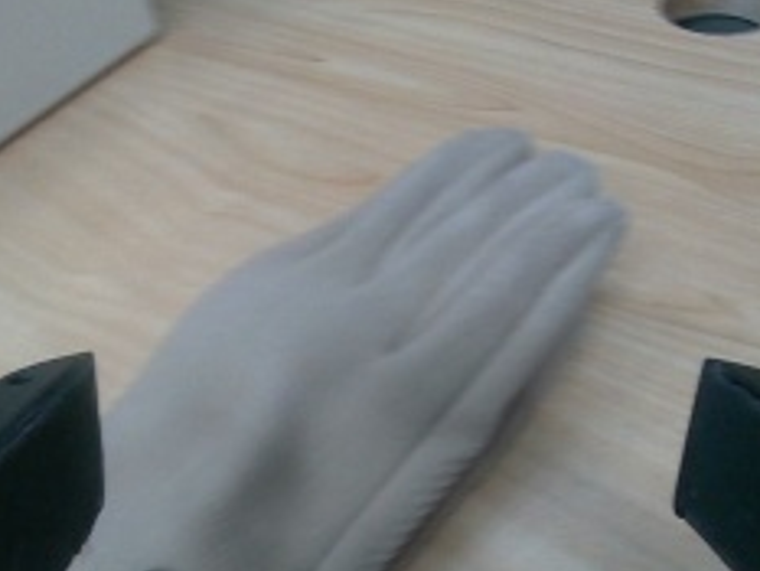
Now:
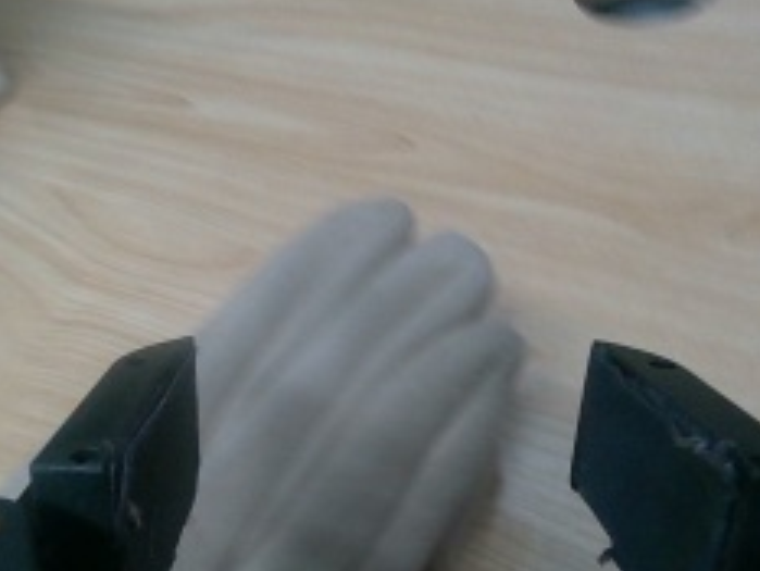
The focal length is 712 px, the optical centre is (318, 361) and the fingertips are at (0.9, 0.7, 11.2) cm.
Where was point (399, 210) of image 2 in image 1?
[517, 138]
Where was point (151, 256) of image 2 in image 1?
[290, 171]
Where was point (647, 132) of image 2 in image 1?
[714, 115]
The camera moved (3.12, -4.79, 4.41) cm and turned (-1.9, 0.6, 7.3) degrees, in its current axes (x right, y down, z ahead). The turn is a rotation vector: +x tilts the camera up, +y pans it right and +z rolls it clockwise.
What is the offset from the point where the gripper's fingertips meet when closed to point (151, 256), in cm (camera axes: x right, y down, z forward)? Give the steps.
In image 1: (290, 171)
Lens distortion: small
With the camera's turn undone = (290, 171) rotated by (1.9, -0.6, -7.3) degrees = (257, 151)
Shift in x = 257 - 151 = 106 px
Pixels from centre = 257 - 318 = -61 px
Depth = (focal length · move right - pixels from centre · move ahead) / shift = (712 · 3.12 - (-61) · 4.41) / 106 = (2221.44 - (-269.01)) / 106 = 2490.45 / 106 = 23.5 cm
Right of the camera = (x - centre x) · depth / focal length = (151 - 318) · 23.5 / 712 = -5.5 cm
Down from the camera = (y - centre y) · depth / focal length = (256 - 361) · 23.5 / 712 = -3.5 cm
From the fingertips = (right, down, depth) - fingertips = (-5.5, -3.5, 23.5) - (0.9, 0.7, 11.2) = (-6.4, -4.2, 12.3) cm
Would closing now pinch that exact spot? no
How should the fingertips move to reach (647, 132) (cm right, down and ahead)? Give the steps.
In image 1: (714, 115)
Lens distortion: small
With the camera's turn undone = (714, 115) rotated by (1.9, -0.6, -7.3) degrees = (673, 41)
Shift in y = 41 - 132 = -91 px
Pixels from centre = 41 - 361 = -320 px
Depth = (focal length · move down - pixels from centre · move ahead) / shift = (712 · (-4.79) - (-320) · 4.41) / (-91) = (-3410.48 - (-1411.2)) / (-91) = -1999.28 / (-91) = 22.0 cm
Right of the camera = (x - centre x) · depth / focal length = (647 - 318) · 22.0 / 712 = 10.2 cm
Down from the camera = (y - centre y) · depth / focal length = (132 - 361) · 22.0 / 712 = -7.1 cm
From the fingertips = (right, down, depth) - fingertips = (10.2, -7.1, 22.0) - (0.9, 0.7, 11.2) = (9.3, -7.8, 10.8) cm
Would closing now pinch that exact spot? no
